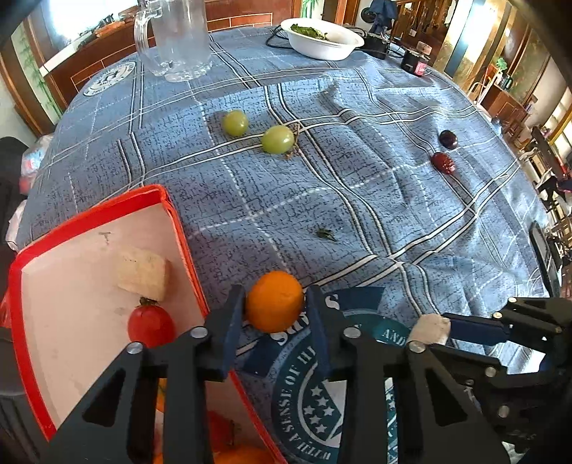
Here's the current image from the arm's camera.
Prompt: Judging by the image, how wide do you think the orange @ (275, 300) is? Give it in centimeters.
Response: approx. 2.9 cm

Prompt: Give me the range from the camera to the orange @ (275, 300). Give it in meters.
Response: approx. 0.107 m

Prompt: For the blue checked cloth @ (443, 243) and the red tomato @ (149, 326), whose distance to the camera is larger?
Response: the blue checked cloth

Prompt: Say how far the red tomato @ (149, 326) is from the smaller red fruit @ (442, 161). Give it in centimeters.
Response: approx. 30.6 cm

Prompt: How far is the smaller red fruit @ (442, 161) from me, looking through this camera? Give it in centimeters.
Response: approx. 18.8 cm

